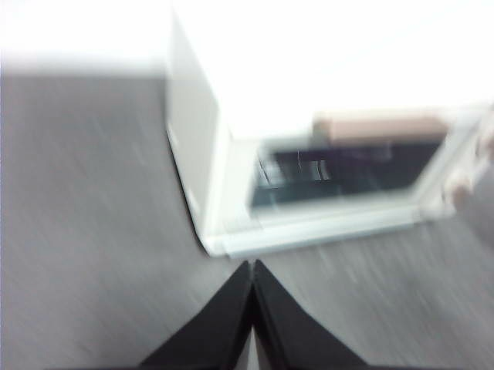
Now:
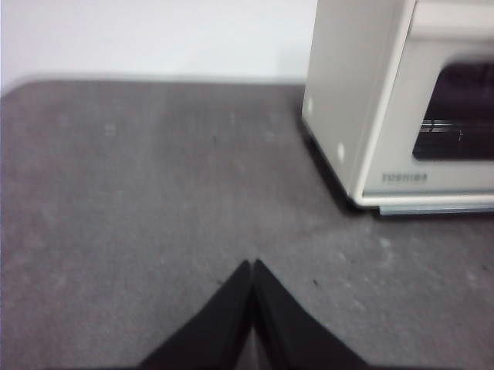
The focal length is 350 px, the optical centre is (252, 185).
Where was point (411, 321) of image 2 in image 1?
hidden
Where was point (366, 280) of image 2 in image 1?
hidden
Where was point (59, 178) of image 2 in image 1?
out of view
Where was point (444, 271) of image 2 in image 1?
hidden
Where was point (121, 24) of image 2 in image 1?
out of view
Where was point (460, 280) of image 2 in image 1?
hidden
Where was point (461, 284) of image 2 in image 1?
hidden
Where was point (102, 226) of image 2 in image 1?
out of view
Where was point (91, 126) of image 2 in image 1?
out of view
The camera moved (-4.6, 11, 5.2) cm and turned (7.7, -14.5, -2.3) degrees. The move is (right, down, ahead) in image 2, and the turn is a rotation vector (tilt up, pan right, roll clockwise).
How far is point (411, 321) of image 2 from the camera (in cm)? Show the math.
In image 1: hidden, so can't triangulate
Depth ≈ 24.6 cm
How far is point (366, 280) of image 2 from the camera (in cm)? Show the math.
In image 1: hidden, so can't triangulate
Depth ≈ 27.6 cm
